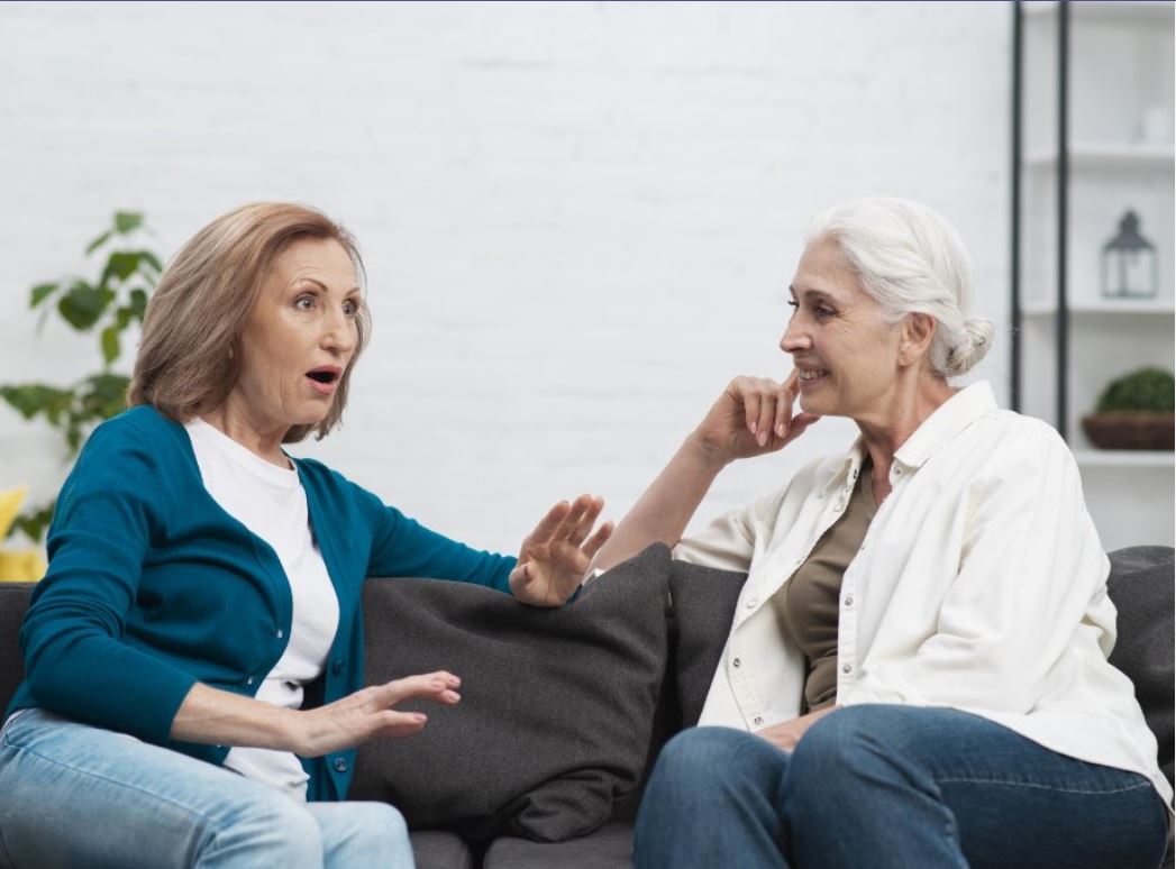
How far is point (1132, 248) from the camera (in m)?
4.62
